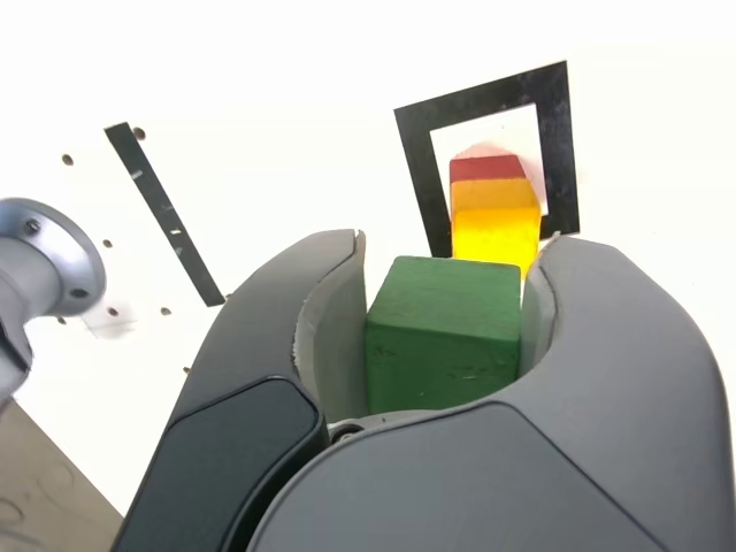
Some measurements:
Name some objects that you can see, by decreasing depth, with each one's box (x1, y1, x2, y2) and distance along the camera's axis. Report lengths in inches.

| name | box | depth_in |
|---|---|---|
| red block | [450, 155, 526, 183] | 9.9 |
| yellow block | [451, 178, 540, 277] | 8.1 |

